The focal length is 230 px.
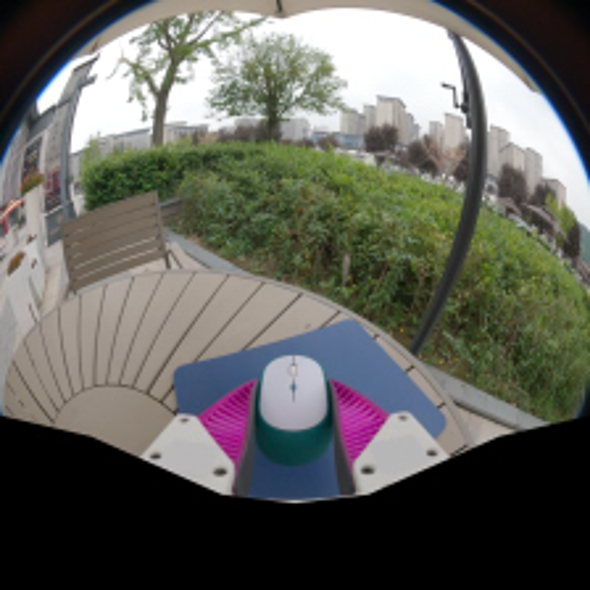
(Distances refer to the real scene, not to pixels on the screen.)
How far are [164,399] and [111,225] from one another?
0.801 meters

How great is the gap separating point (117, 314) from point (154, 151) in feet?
10.127

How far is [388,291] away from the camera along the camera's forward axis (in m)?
1.267

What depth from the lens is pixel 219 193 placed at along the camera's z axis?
6.309 feet

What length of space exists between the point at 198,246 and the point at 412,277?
6.312 ft

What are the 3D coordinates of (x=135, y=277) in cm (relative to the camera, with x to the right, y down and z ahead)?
(-31.9, -3.2, 37.8)

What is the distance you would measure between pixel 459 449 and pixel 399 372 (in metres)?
0.134

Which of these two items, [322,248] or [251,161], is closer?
[322,248]

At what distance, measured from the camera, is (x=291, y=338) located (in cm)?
28.9

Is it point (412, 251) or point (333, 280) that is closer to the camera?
point (412, 251)

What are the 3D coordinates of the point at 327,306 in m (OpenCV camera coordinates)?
(0.050, 0.020, 0.355)

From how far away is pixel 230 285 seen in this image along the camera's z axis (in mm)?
381

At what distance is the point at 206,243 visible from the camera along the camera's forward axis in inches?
83.25

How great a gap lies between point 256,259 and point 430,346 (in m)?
1.461

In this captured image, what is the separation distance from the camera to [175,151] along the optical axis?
2388mm

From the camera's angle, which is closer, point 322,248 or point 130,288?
point 130,288

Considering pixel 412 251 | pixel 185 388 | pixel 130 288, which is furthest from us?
pixel 412 251

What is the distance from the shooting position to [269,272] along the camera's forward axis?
5.893ft

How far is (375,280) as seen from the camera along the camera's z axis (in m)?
1.313

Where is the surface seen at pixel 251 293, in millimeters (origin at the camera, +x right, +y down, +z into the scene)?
(-71, -1, 369)

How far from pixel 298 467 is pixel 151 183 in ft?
10.919

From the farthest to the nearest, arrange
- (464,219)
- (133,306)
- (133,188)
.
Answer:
(133,188) > (464,219) > (133,306)

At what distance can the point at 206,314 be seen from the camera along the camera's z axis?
31.6cm
